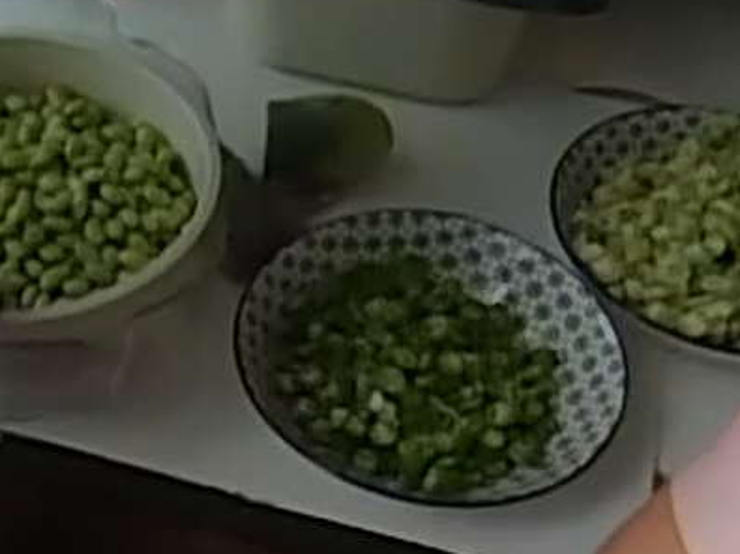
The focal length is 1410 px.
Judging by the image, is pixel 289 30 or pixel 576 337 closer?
pixel 576 337

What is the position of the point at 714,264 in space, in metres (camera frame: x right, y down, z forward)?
(0.189, -0.006, 0.812)

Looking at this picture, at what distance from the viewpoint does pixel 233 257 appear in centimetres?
83.4

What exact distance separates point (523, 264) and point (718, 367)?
120mm

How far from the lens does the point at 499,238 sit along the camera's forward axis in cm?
83.4

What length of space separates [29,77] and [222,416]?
0.245 m

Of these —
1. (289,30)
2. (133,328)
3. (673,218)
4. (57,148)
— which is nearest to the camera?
(133,328)

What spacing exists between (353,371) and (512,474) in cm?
9.7

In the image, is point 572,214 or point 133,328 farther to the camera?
point 572,214

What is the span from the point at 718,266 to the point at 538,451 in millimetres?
157

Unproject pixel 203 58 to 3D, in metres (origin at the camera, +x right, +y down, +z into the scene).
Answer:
(-0.122, -0.160, 1.029)

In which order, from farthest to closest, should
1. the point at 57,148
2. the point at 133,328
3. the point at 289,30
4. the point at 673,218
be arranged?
the point at 289,30 > the point at 673,218 > the point at 57,148 > the point at 133,328

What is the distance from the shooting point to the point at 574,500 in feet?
2.370

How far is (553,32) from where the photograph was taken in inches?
38.09

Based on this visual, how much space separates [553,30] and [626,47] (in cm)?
5.1

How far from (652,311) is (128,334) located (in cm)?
30.7

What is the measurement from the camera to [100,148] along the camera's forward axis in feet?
2.510

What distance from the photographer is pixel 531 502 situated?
2.356ft

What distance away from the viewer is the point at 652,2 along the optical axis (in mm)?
966

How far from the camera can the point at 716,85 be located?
1.036 meters

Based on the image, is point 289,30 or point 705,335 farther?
point 289,30

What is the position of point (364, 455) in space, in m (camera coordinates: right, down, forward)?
(-0.003, 0.091, 0.724)

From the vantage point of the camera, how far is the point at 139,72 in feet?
2.580
